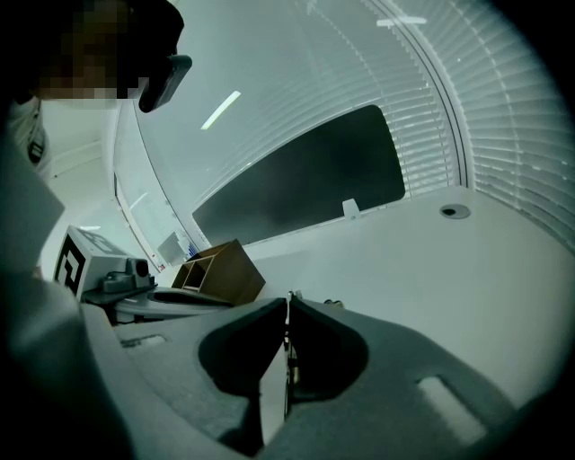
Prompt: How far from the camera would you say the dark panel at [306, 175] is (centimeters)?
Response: 36.0 cm

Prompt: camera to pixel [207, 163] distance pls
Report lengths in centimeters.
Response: 43.7 cm

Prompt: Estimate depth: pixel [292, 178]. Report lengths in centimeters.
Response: 37.5 cm

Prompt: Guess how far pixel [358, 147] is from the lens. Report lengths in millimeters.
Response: 288 mm

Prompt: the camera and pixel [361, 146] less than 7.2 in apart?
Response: No

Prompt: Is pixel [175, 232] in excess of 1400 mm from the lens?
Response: No

